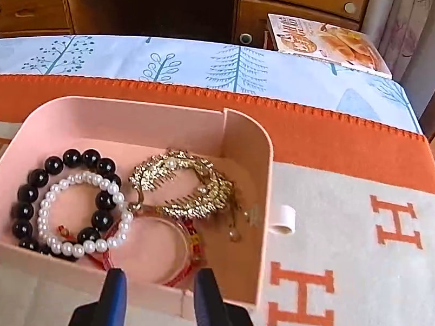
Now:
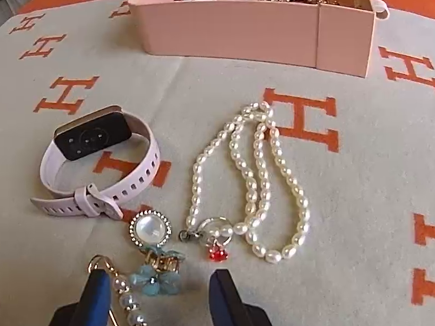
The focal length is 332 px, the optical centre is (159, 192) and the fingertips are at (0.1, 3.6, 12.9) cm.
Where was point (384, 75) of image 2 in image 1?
[264, 320]
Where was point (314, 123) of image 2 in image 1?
out of view
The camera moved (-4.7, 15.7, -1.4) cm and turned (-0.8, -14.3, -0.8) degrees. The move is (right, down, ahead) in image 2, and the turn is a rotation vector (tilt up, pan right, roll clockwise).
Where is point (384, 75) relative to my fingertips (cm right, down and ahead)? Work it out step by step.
In image 1: (264, 320)
Lens distortion: too large to triangulate
Estimated depth ≈ 17.7 cm
Right of the camera ≈ 15.3 cm
Down from the camera ≈ -7.9 cm
From the fingertips = (right, down, depth) - fingertips = (15.3, -7.9, 17.7) - (0.1, 3.6, 12.9) = (15.2, -11.5, 4.8) cm
Between the fingers? no
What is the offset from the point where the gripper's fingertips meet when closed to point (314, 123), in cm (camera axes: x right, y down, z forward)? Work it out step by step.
In image 1: out of view, so can't triangulate
Estimated depth ≈ 16.9 cm
Right of the camera ≈ 8.7 cm
Down from the camera ≈ -3.9 cm
From the fingertips = (right, down, depth) - fingertips = (8.7, -3.9, 16.9) - (0.1, 3.6, 12.9) = (8.6, -7.5, 4.0) cm
Between the fingers? no
